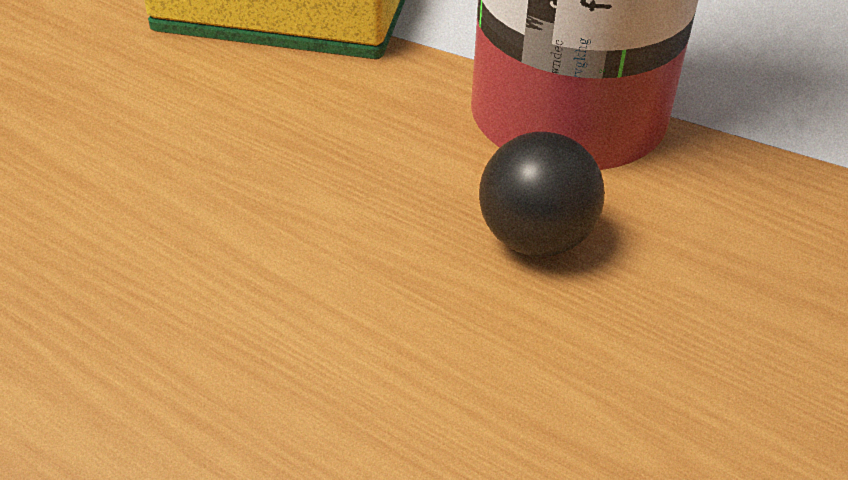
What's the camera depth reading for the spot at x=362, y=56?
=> Around 40.5 cm.
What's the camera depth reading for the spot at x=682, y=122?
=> Around 38.0 cm.
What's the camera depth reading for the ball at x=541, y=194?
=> Around 29.9 cm.
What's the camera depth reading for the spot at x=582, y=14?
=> Around 31.4 cm.
